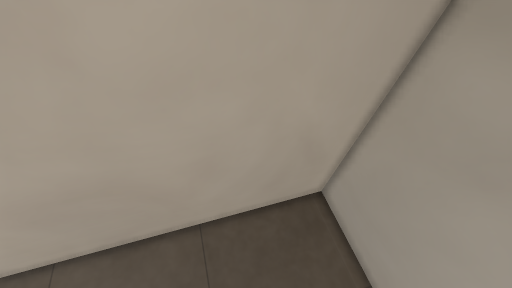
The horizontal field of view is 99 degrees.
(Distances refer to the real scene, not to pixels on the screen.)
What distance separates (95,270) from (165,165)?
507mm

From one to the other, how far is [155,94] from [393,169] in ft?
1.814

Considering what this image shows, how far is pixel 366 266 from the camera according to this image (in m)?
0.716

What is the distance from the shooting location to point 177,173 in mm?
510

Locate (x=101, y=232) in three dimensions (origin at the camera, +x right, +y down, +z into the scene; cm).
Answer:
(-43.8, 25.1, 62.0)

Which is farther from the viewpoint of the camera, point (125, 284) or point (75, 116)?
point (125, 284)

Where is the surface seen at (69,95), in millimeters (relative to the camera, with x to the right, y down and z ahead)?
(-253, -66, 297)

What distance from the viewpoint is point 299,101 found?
0.445 meters

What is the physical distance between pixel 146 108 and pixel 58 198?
30.7 cm

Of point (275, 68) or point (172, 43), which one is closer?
point (172, 43)

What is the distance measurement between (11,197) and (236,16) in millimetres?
525

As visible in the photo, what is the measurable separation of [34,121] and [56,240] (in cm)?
44.9

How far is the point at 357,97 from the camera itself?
492 mm

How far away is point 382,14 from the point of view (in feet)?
1.134

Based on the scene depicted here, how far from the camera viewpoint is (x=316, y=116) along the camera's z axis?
19.73 inches

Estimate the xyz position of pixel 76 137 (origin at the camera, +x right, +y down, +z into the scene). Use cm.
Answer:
(-28.9, -1.0, 35.2)

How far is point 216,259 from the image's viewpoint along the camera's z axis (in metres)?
0.726

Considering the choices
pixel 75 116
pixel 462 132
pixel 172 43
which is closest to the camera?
pixel 172 43

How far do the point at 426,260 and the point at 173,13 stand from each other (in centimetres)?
68.8

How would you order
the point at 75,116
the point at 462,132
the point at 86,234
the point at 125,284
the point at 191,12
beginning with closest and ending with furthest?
1. the point at 191,12
2. the point at 75,116
3. the point at 462,132
4. the point at 86,234
5. the point at 125,284

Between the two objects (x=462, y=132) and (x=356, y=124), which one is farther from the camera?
(x=356, y=124)

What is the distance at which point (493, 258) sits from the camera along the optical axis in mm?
376

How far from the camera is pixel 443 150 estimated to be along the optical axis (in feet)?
1.380
